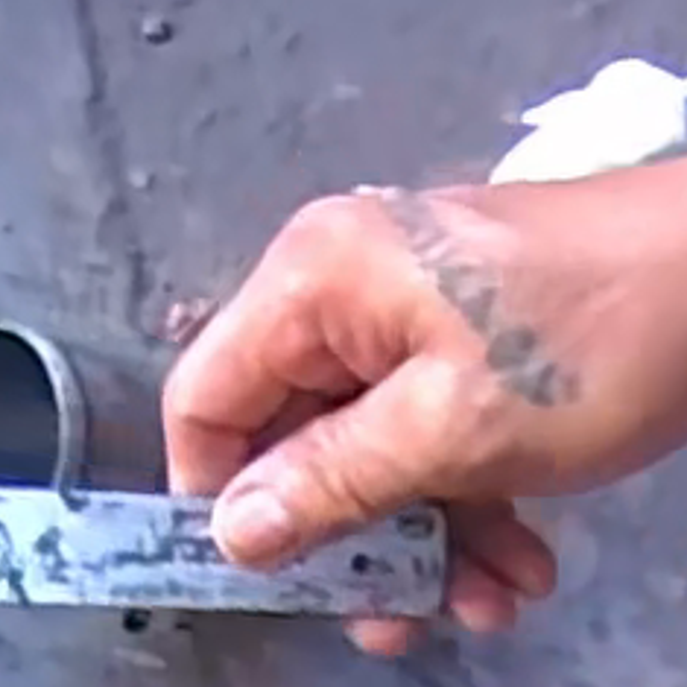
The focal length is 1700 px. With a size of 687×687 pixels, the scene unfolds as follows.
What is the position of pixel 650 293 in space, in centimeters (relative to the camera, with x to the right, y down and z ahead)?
(5.5, -0.9, 31.3)

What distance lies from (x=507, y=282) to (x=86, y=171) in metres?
0.416

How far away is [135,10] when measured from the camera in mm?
748

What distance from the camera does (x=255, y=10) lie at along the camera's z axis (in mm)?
744

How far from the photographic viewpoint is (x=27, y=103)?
0.724m

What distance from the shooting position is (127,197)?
70.9 centimetres

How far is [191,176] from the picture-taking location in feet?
2.331

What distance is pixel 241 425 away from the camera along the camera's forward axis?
0.356 m

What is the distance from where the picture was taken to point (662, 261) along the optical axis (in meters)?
0.317

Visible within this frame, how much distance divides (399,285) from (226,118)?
15.94 inches

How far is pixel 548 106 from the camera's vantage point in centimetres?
69.9

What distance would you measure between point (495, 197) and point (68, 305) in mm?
381

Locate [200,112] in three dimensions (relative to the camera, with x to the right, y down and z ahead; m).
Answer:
(-0.060, -0.096, 0.721)

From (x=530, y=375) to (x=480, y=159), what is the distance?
407 millimetres

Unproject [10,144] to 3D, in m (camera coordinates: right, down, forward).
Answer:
(-0.140, -0.083, 0.717)

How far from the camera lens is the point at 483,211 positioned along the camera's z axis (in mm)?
330

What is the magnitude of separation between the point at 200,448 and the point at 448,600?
64 millimetres

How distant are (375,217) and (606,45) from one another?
1.401 ft
